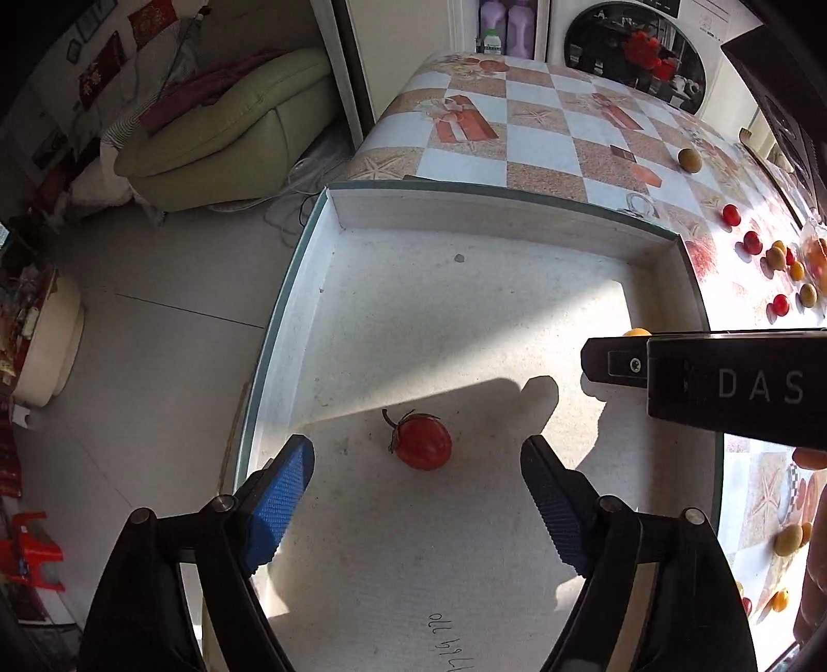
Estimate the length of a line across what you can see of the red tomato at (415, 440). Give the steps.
True size ≈ 2.3 cm
Edge pixels: (391, 438), (451, 443)
Size in the image = √((451 − 391)² + (443 − 438)²) = 60 px
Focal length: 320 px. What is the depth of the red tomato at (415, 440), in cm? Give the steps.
Depth = focal length × true size / size in the image = 320 × 2.3 / 60 = 12.3 cm
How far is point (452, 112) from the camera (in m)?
0.230
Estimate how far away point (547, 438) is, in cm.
12.9
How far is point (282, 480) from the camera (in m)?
0.086
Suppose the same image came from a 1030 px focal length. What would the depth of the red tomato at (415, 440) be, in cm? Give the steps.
Depth = focal length × true size / size in the image = 1030 × 2.3 / 60 = 39.5 cm
